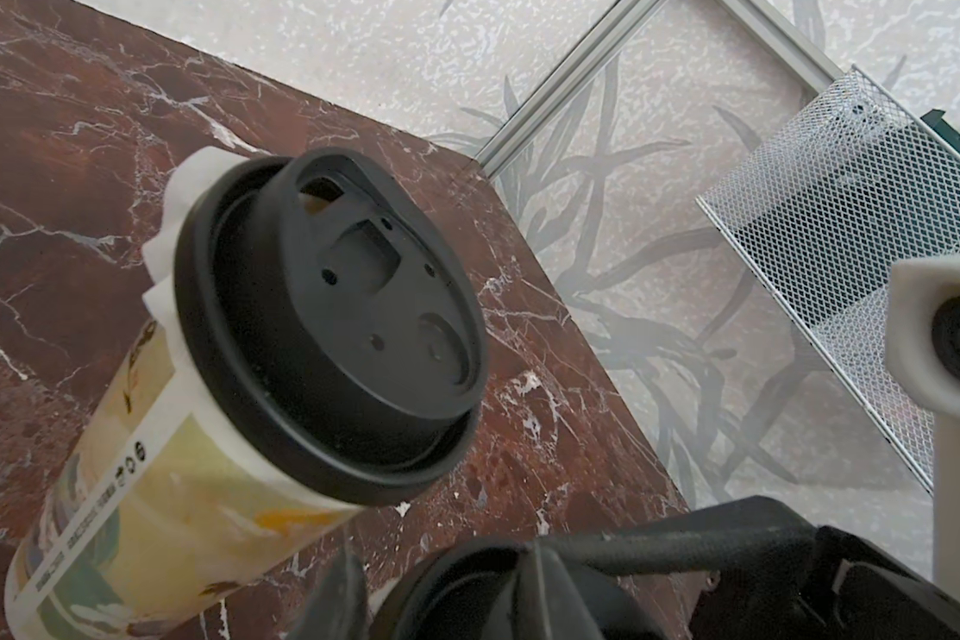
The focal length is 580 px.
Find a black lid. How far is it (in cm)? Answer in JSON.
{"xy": [331, 316], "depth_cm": 12.0}
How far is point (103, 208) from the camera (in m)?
0.336
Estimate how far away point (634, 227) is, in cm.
76.9
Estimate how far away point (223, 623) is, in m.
0.247
